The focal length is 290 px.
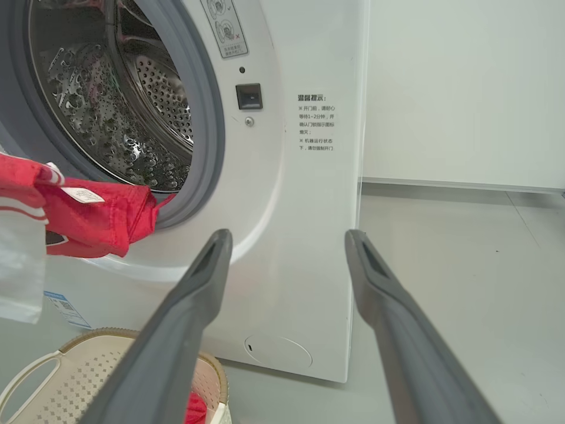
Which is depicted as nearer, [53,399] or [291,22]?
[291,22]

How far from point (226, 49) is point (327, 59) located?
87mm

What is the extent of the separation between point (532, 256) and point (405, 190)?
42.2 centimetres

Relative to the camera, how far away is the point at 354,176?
25.9 cm

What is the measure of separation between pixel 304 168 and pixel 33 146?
37.9 cm

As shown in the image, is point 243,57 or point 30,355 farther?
point 30,355

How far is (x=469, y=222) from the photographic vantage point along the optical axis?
82.6 cm

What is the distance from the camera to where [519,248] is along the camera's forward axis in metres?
0.717

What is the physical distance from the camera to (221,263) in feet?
0.310

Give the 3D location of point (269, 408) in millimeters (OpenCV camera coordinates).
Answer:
(-22, 331, 454)

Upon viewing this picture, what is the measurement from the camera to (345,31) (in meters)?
0.205

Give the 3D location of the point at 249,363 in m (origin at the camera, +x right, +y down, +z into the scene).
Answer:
(-0.059, 0.270, 0.492)

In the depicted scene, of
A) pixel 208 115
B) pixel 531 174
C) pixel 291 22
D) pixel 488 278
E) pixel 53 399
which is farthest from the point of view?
pixel 531 174

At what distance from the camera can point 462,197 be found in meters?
0.944

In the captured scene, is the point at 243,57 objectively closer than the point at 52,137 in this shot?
Yes

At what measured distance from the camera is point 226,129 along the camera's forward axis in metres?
0.283

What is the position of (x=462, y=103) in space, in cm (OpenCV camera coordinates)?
(46.1, -27.8, 75.4)

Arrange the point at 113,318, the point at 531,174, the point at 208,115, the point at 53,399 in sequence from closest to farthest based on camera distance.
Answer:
the point at 208,115 → the point at 53,399 → the point at 113,318 → the point at 531,174

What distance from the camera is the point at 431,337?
2.65 inches

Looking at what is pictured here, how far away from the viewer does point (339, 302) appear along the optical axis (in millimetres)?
349

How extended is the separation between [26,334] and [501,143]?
1.282m

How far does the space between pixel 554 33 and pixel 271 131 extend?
30.21 inches

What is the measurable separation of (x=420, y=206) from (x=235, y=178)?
0.783 meters
